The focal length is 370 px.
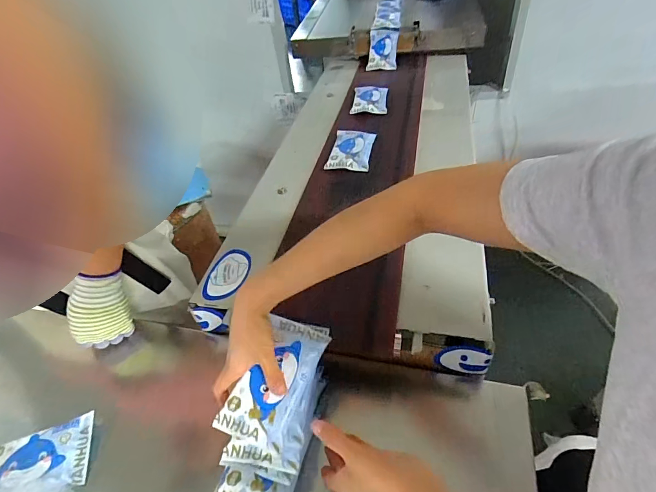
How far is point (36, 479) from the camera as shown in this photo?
0.443m

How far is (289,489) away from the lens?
393 mm

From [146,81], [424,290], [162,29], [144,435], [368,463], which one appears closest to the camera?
[368,463]

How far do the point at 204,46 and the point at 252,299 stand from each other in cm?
103.5

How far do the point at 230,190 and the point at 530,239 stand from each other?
1515mm

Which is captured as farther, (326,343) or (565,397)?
(565,397)

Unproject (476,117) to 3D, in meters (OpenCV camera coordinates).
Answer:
(0.506, -0.435, 1.249)

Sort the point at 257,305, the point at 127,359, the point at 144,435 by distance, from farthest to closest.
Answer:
the point at 144,435, the point at 127,359, the point at 257,305

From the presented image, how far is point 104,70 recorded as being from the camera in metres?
1.175

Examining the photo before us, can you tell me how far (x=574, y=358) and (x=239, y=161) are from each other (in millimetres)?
1396

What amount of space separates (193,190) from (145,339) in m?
0.622

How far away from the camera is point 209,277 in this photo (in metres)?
0.569

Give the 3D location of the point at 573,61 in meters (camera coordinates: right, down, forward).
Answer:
(0.797, -0.598, 1.191)

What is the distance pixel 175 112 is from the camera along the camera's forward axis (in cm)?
131.9

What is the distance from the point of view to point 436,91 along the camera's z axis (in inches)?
44.19

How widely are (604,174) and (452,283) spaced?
28.2cm

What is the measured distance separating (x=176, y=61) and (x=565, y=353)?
60.39 inches

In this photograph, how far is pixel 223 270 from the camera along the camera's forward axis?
0.578 meters

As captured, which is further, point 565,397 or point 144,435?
point 565,397

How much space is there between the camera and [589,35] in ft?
3.771

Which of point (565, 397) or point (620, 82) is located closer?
point (565, 397)

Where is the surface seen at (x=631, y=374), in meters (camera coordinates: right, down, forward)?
(0.180, 0.076, 0.218)

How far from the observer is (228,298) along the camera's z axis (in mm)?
534
